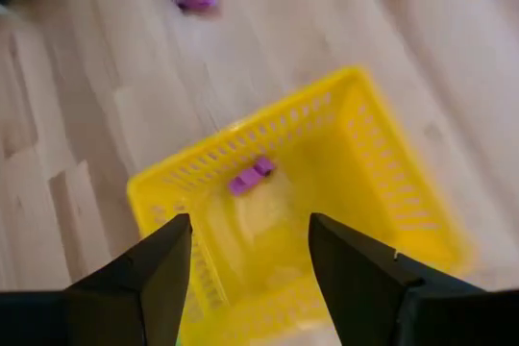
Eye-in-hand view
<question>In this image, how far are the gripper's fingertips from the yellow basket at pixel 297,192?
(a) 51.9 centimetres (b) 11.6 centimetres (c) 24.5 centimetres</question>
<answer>b</answer>
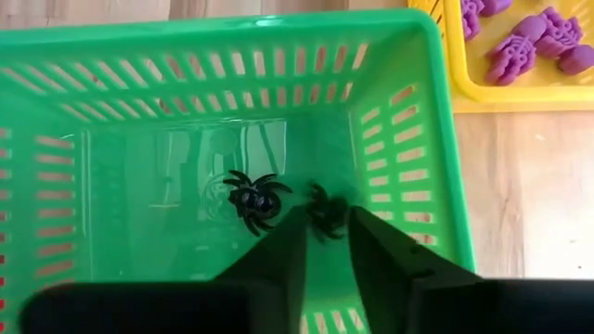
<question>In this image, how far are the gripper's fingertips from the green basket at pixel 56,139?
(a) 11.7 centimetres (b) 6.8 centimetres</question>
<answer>a</answer>
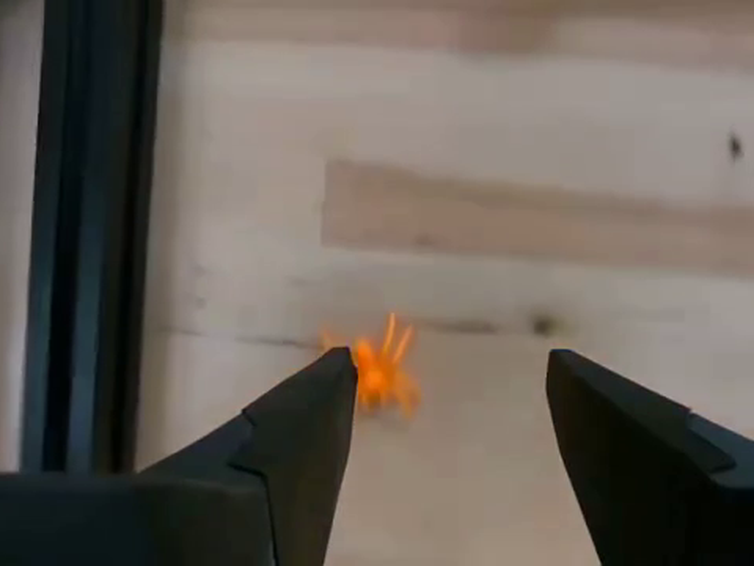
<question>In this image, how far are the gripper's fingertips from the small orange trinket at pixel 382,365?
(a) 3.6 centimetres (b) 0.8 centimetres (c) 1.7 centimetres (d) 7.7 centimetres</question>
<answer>a</answer>
